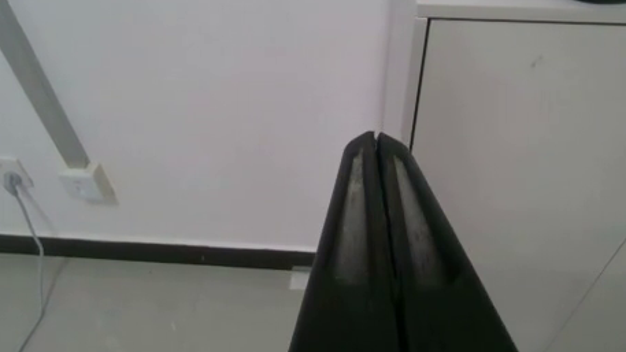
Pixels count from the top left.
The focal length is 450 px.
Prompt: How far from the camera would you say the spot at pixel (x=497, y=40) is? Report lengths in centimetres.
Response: Its depth is about 34.1 centimeters.

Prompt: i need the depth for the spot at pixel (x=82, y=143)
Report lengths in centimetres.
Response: It's about 88.3 centimeters away.

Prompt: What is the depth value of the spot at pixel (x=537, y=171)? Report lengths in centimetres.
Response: Around 43.7 centimeters.

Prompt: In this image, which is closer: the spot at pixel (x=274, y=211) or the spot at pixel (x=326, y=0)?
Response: The spot at pixel (x=326, y=0), by the look of it.

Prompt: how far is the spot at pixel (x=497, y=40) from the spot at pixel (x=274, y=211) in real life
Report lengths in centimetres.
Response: They're about 69.3 centimeters apart.

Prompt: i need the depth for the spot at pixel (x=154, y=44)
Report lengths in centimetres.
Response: The camera is 72.2 centimeters from the spot at pixel (x=154, y=44).

